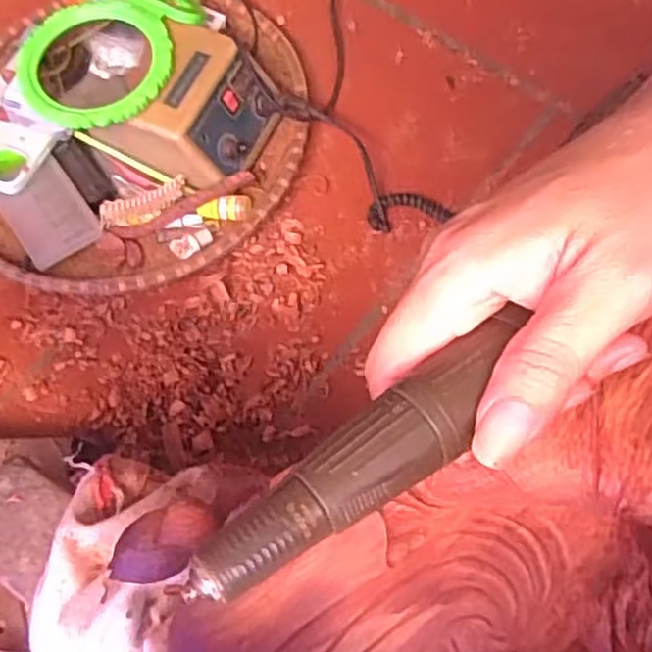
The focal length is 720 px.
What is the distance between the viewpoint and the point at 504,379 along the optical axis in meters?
0.192

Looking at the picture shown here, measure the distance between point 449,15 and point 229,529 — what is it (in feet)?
2.118

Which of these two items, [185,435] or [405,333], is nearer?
[405,333]

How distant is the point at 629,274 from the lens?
0.188m

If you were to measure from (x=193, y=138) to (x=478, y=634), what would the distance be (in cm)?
46.6

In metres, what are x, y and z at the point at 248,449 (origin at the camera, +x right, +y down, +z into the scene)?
(-0.061, 0.096, 0.550)

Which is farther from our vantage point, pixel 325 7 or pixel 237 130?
pixel 325 7

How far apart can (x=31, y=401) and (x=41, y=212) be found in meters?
0.159

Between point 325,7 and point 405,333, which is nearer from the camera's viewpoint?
point 405,333

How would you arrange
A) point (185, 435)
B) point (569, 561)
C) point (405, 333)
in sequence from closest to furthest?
point (405, 333), point (569, 561), point (185, 435)

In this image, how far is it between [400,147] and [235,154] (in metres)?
0.149

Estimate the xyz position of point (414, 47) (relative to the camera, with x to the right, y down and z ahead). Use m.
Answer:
(0.082, -0.261, 0.691)

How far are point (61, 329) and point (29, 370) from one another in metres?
0.042

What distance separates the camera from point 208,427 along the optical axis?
0.555 meters

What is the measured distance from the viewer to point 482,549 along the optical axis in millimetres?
240

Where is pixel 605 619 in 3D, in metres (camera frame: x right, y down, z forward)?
(0.083, 0.087, 0.212)

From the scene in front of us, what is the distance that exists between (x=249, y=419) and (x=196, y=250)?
0.151 meters

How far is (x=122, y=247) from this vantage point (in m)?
0.614

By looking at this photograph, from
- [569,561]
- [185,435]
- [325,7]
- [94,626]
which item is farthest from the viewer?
[325,7]

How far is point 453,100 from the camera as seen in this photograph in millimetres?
672

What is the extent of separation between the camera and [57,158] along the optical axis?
62.2 cm

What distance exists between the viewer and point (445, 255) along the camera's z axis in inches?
8.16

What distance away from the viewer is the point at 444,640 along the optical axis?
232mm
